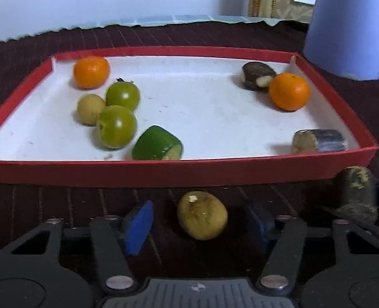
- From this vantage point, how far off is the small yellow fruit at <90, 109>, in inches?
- Roughly 8.8 in.
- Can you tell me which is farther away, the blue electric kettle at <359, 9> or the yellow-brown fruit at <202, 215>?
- That's the blue electric kettle.
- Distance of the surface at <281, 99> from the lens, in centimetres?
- 24.5 cm, roughly.
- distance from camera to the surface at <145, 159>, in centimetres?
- I'd estimate 17.3 cm.
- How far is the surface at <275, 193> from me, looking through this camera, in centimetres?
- 18.0 cm from the camera.
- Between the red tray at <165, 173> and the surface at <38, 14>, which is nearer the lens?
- The red tray at <165, 173>, it seems.
